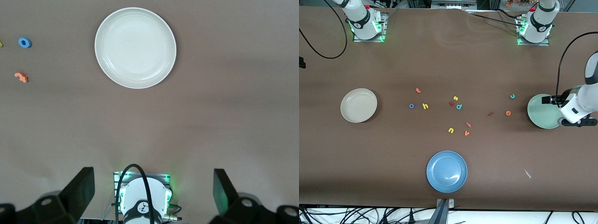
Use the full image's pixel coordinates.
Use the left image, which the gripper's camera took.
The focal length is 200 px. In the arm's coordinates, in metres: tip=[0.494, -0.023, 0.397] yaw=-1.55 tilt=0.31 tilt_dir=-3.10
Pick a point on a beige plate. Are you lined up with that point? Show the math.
Beige plate: pixel (135, 47)
Going straight down, the gripper lands at: (162, 59)
Gap right in the picture ≈ -0.065 m
Gap up in the picture ≈ 0.028 m
Picture right, in the arm's axes = (cos(yaw), sin(yaw)) = (cos(-1.55), sin(-1.55)) = (0.021, -1.000)
Picture up, in the arm's axes = (-sin(yaw), cos(yaw)) = (1.000, 0.021)
Move = gap right · picture right + gap up · picture up = -0.065 · (0.021, -1.000) + 0.028 · (1.000, 0.021) = (0.027, 0.066) m
Goal = tip + move = (0.494, -0.023) + (0.027, 0.066) = (0.521, 0.043) m
Distance to move = √(0.027² + 0.066²) = 0.071 m
Lined up (within 0.02 m)? 0.071 ≥ 0.02, so no
